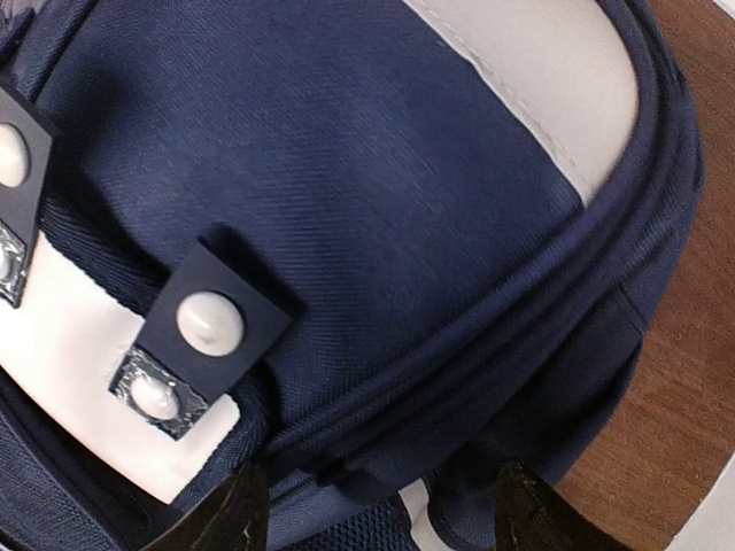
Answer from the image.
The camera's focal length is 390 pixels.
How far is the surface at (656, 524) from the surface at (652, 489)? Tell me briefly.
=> About 3.7cm apart.
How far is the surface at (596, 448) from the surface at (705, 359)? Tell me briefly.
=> About 9.3cm apart.
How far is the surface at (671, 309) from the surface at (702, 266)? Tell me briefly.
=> About 3.6cm apart.
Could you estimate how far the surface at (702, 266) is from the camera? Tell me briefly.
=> About 18.0cm.
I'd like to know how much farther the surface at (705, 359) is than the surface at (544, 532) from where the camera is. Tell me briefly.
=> Something like 12.0cm.
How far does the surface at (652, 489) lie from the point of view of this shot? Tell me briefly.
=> That's 18.6cm.
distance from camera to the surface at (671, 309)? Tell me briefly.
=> It's about 18.3cm away.
